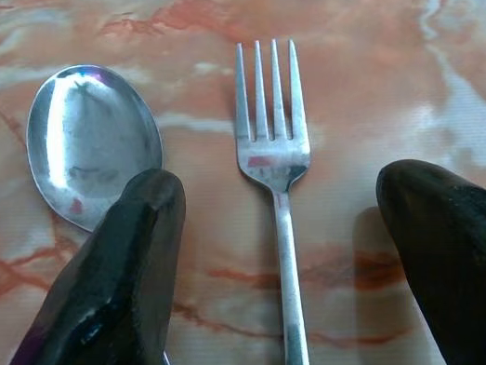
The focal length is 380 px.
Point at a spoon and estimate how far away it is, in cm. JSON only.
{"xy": [94, 137], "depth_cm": 12.1}
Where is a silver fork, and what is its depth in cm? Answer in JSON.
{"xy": [275, 162], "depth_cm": 11.6}
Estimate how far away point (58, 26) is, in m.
0.171
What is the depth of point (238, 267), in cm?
10.1
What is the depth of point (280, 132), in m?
0.123
